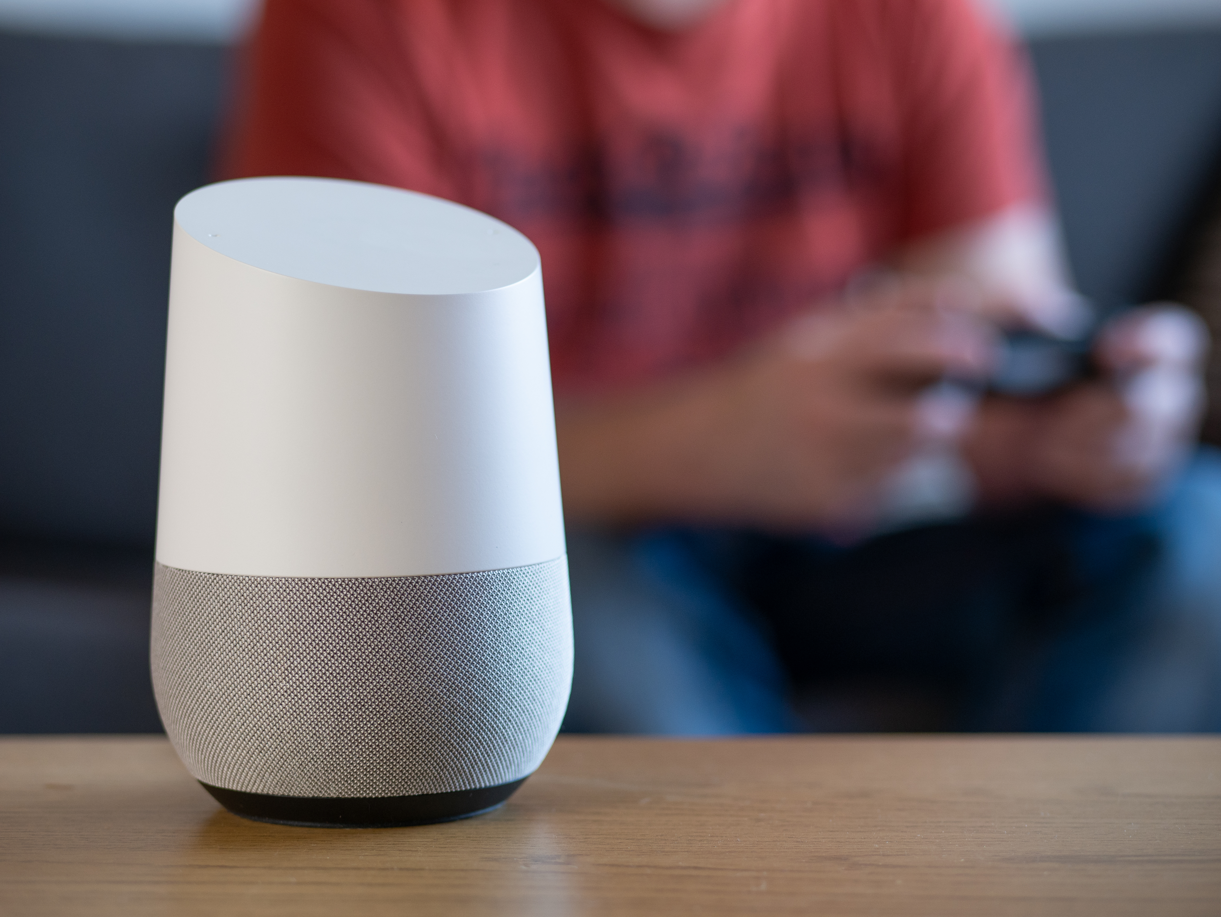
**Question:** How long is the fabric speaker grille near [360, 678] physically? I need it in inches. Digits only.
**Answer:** 3.7

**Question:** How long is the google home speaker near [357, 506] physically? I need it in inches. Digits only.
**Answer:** 5.7

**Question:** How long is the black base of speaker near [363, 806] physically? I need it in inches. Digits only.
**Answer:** 2.8

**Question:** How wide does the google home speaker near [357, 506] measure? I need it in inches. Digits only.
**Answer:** 3.5

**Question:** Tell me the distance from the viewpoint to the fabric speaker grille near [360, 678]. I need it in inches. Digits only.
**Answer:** 15.2

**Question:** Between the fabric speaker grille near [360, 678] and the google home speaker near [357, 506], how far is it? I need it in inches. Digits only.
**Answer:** 1.5

